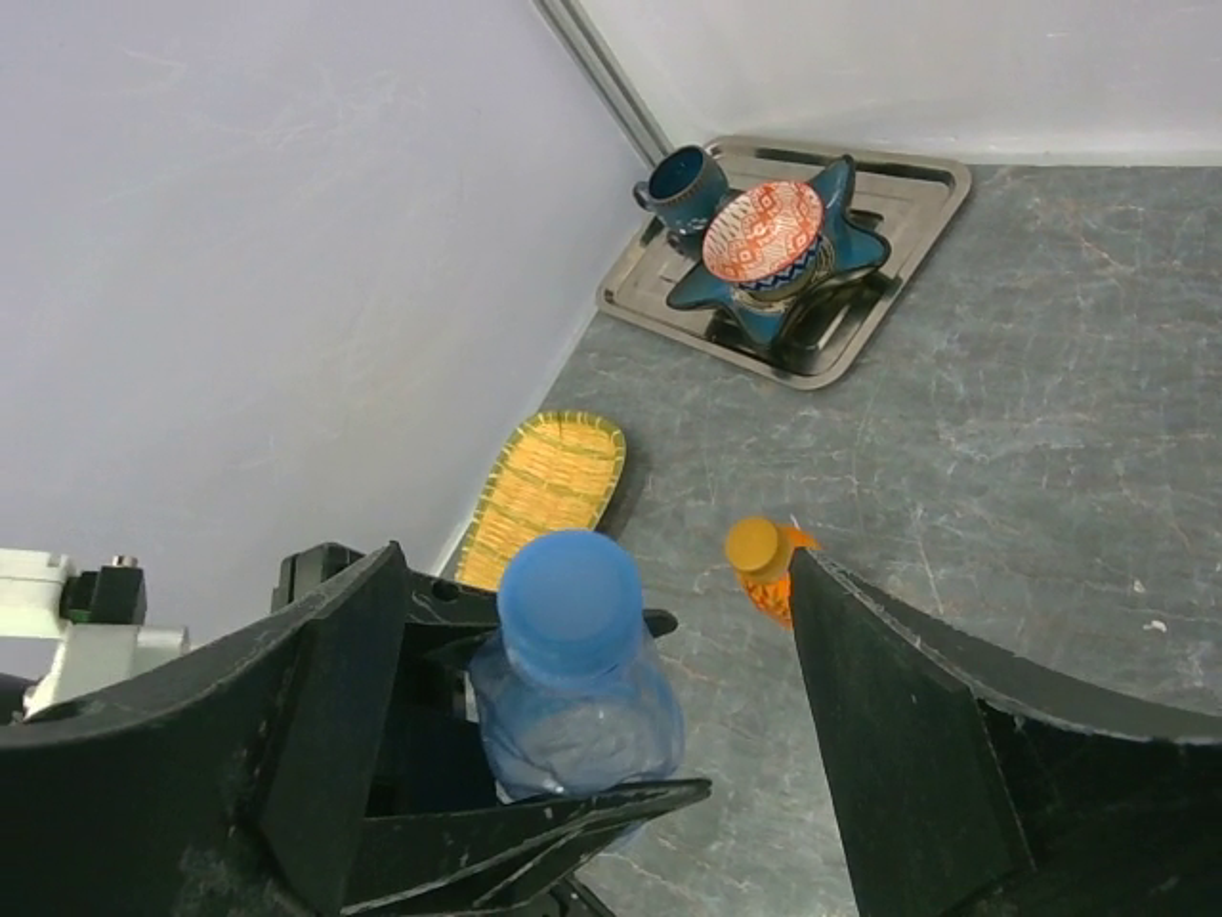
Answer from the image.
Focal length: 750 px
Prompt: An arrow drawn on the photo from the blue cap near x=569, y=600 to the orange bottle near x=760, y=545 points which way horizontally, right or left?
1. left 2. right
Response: 2.

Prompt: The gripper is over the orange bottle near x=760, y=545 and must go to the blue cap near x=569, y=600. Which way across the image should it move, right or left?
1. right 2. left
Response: 2.

